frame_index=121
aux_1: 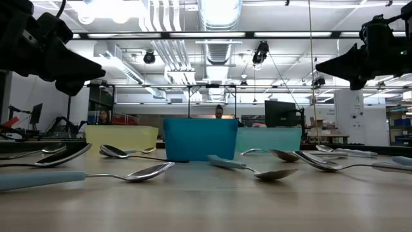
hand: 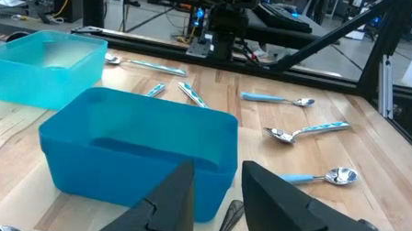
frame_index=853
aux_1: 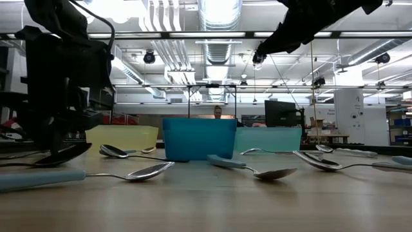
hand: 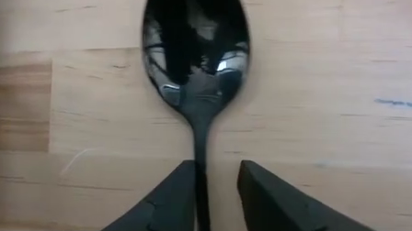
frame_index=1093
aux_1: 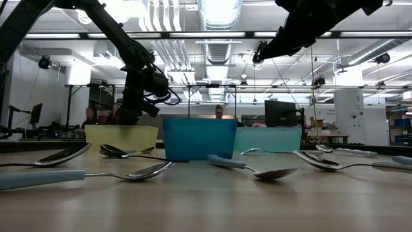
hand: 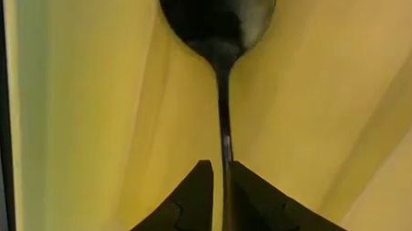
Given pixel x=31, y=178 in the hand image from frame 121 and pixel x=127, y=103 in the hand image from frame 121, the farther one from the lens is pixel x=127, y=103 in the hand image from frame 121.
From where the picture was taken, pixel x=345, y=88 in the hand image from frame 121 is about 734 millimetres away.
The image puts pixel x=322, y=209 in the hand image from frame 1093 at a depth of 143 millimetres.
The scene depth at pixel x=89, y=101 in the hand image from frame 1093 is 131 millimetres.
